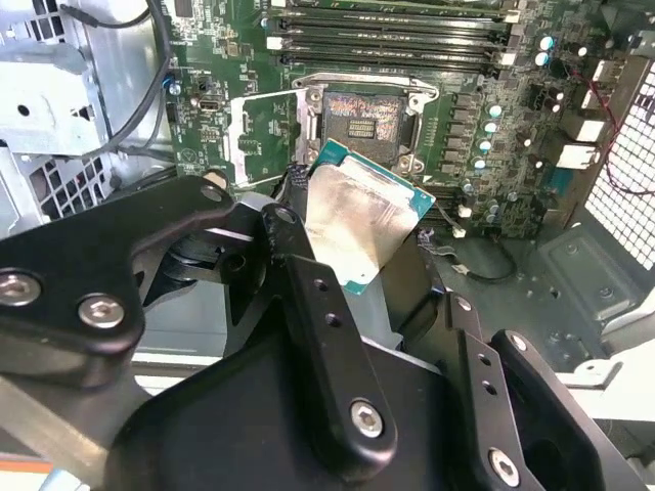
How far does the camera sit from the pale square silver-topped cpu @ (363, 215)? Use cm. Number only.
14.6

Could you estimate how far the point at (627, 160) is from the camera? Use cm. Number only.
25.1

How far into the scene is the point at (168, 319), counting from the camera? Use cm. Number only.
25.4

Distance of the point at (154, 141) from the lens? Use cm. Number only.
32.5

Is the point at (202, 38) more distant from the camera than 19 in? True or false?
false

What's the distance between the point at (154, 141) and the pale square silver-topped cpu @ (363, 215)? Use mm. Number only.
246

